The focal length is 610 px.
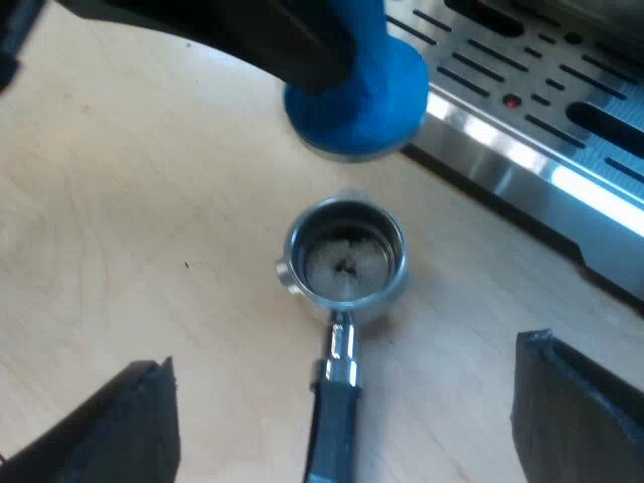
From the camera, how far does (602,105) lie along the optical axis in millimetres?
350

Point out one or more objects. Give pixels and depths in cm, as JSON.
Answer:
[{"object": "tamper", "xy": [354, 87], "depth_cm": 19.3}, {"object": "metal holder", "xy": [346, 264], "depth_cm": 31.5}]

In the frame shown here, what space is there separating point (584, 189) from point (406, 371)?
134mm

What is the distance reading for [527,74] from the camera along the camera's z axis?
36.4 centimetres

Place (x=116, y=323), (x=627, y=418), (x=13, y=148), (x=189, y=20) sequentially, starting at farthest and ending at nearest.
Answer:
1. (x=13, y=148)
2. (x=116, y=323)
3. (x=189, y=20)
4. (x=627, y=418)

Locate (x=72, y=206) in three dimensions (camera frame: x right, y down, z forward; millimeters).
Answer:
(-164, -29, 393)

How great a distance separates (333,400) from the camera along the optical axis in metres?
0.290

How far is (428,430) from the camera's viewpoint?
314 mm

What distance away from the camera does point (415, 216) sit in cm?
38.2

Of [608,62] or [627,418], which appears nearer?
[627,418]

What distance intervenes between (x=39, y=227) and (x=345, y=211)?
0.661 ft

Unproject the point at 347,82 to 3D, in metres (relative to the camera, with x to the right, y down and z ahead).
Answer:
(0.005, -0.053, 0.192)

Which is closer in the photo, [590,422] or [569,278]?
[590,422]

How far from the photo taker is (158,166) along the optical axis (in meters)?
0.408

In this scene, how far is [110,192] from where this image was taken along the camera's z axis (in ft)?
1.306

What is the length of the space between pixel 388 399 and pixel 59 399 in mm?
174

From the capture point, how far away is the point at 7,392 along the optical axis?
0.330 metres

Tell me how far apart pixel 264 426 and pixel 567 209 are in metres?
0.196
